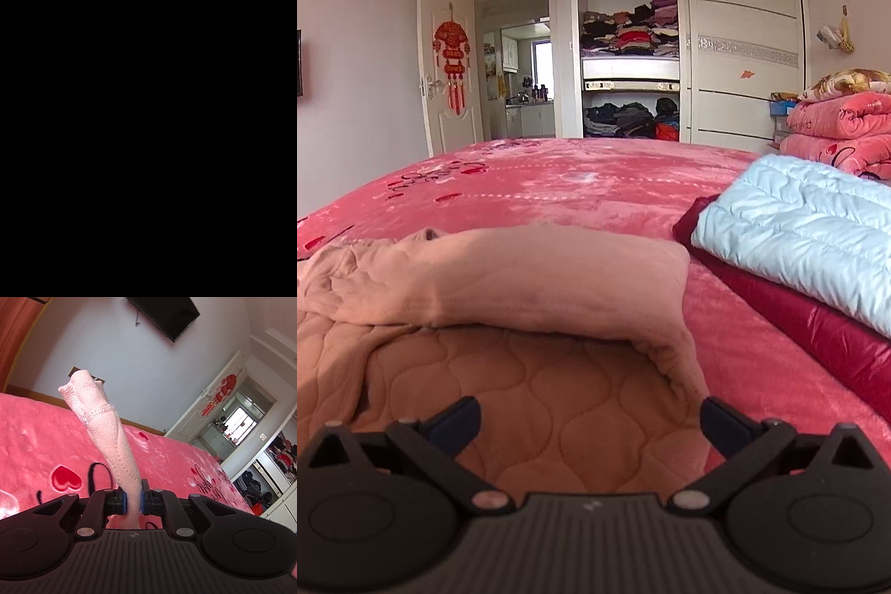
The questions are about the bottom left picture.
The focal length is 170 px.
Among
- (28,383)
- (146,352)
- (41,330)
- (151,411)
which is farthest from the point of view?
(151,411)

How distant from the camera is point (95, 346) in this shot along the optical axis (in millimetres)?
1067

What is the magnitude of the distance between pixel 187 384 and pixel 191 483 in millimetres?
1704

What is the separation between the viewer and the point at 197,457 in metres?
0.799

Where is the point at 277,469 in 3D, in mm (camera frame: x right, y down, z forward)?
(1736, 333, 1788)

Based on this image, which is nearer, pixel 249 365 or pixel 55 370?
pixel 55 370

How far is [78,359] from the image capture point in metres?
1.068

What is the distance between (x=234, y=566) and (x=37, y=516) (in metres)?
0.082

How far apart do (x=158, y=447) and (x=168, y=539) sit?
46.3 cm

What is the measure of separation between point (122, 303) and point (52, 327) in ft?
1.702

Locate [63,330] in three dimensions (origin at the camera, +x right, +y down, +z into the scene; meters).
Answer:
(-0.550, -0.763, 0.834)

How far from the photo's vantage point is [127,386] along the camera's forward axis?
1523mm

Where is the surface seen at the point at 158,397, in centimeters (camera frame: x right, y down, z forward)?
(11.1, -52.9, 184.4)

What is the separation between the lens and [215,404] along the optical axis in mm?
2501

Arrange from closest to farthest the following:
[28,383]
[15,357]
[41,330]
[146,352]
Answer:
[15,357] → [41,330] → [28,383] → [146,352]

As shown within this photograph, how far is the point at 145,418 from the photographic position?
199.6 cm

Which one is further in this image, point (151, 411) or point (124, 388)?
point (151, 411)

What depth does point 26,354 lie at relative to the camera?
79.4 centimetres

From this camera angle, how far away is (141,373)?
1485 mm

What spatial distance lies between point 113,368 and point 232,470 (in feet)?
6.451

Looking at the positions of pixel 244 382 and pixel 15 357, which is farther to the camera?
pixel 244 382

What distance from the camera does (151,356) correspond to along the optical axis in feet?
4.604

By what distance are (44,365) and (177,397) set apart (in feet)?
4.938
